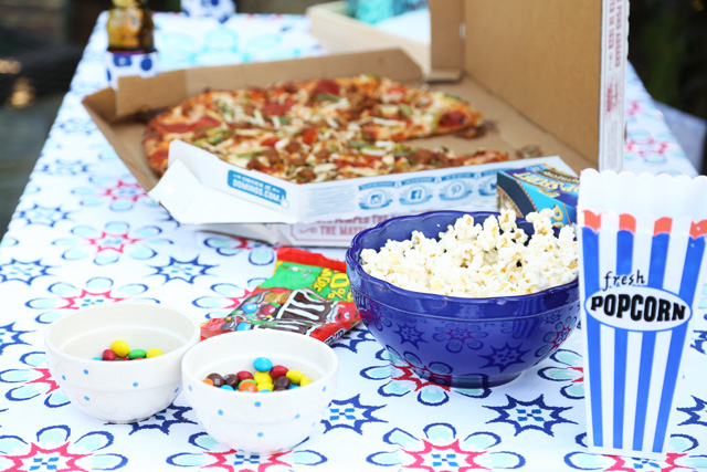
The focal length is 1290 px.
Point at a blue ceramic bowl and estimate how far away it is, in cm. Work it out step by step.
Position in the image: (458, 320)
Opposite edges: (348, 275), (556, 348)
Apparent size = √((556 - 348)² + (348 - 275)²) = 220 px
Real size ≈ 15.4 cm
Distance from the camera = focal length × real size / apparent size = 1290 × 15.4 / 220 = 90.3 cm
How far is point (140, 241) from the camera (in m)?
1.259
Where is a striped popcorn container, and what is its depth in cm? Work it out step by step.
Position in the image: (637, 302)
Opposite edges: (626, 454), (646, 174)
Apparent size = √((646 - 626)² + (454 - 174)²) = 281 px
Real size ≈ 18.2 cm
Distance from the camera = focal length × real size / apparent size = 1290 × 18.2 / 281 = 83.6 cm
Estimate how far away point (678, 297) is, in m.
0.828
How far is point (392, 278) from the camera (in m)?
0.933
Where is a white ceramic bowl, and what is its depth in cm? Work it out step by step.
Position in the image: (260, 407)
Opposite edges: (185, 390), (335, 387)
Apparent size = √((335 - 185)² + (390 - 387)²) = 150 px
Real size ≈ 9.9 cm
Distance from the camera = focal length × real size / apparent size = 1290 × 9.9 / 150 = 85.1 cm
